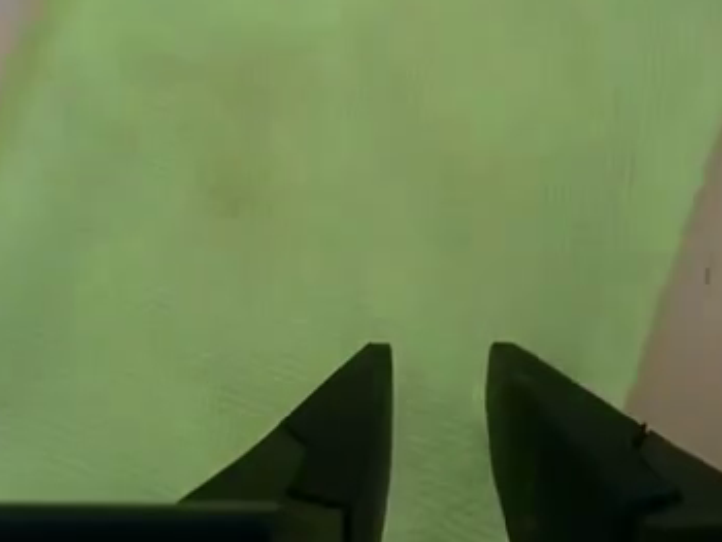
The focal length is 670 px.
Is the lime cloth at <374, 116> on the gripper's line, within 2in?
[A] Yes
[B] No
A
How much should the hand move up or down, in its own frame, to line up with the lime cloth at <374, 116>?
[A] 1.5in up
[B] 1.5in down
A
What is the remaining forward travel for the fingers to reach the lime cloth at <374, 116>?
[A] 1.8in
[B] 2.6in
A
